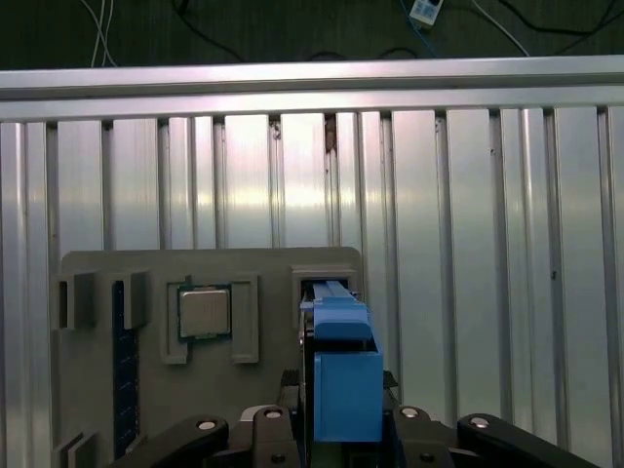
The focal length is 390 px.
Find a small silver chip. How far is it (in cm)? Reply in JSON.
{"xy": [205, 306], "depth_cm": 25.5}
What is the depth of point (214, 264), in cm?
26.4
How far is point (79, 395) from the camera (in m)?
0.262
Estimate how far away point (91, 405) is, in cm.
26.0
